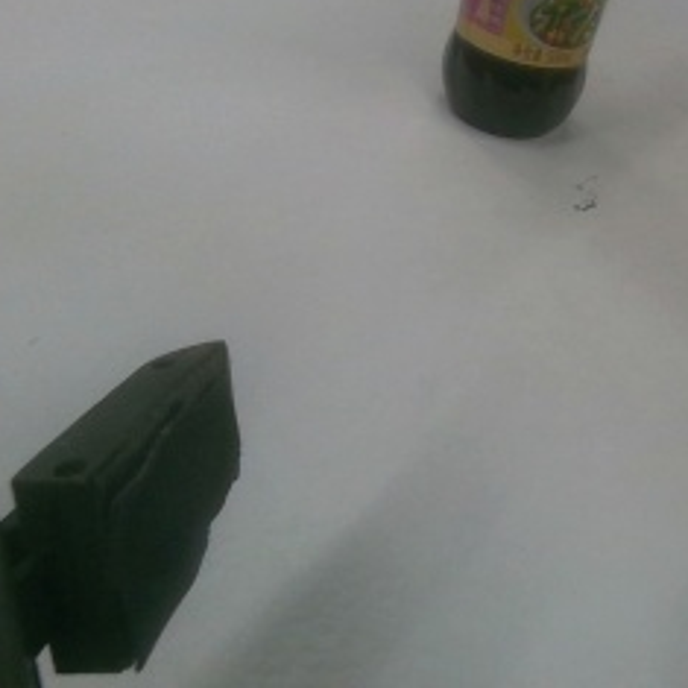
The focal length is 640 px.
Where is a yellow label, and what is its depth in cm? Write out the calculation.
Position in the image: (531, 21)
Edge pixels: (458, 26), (595, 26)
Size in the image = 595 - 458 = 137 px
Physical size ≈ 5.7 cm
Distance = focal length · physical size / size in the image = 640 · 5.7 / 137 = 26.6 cm
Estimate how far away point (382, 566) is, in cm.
14.6
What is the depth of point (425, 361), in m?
0.191
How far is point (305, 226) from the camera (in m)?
0.224
